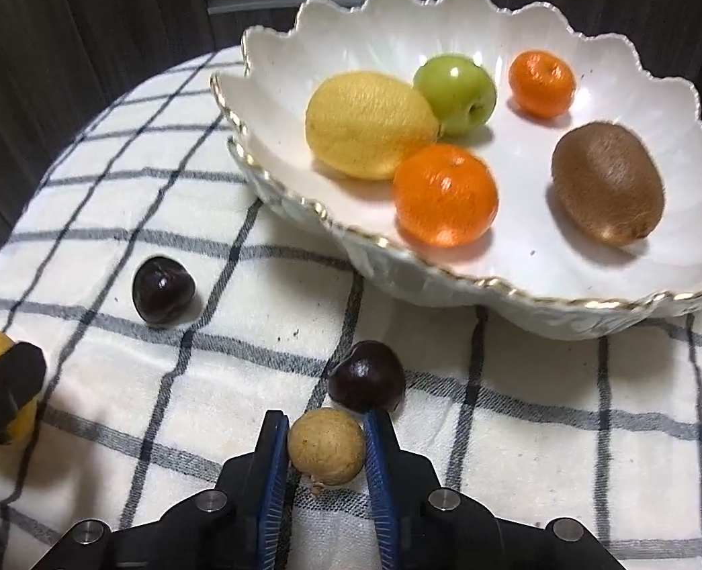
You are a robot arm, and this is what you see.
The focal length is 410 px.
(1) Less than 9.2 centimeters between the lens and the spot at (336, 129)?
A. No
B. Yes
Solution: A.
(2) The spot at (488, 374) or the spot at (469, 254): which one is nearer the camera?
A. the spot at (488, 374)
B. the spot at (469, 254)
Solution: A.
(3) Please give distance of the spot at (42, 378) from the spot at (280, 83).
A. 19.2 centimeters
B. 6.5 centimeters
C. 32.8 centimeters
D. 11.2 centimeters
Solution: A.
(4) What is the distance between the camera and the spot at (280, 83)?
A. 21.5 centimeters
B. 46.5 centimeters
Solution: A.
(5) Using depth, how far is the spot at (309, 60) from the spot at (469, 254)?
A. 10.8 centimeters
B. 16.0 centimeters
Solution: B.
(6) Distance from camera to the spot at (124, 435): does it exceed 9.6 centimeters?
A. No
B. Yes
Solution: B.
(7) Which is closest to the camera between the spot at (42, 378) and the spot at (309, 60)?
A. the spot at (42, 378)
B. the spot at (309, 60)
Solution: A.
